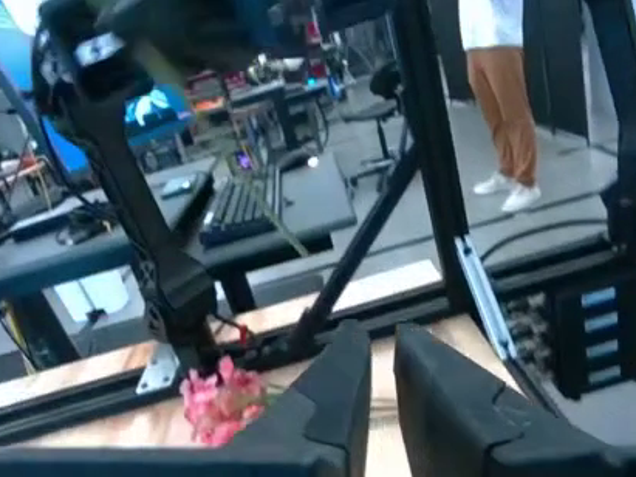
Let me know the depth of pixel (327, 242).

around 0.94 m

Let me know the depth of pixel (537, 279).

around 0.63 m

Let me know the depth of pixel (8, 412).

around 0.71 m

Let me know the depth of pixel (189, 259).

around 0.62 m

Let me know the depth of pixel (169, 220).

around 1.01 m

